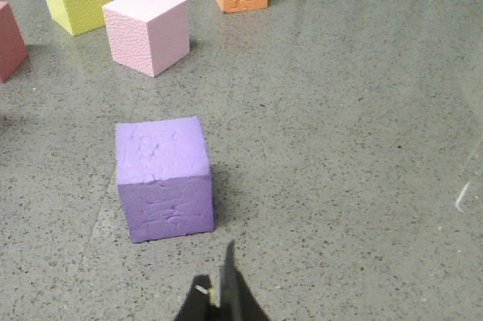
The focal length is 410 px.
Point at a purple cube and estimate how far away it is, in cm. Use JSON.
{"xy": [164, 176], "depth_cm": 25.4}
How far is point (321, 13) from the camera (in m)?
0.53
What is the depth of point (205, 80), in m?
0.43
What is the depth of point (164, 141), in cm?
27.6
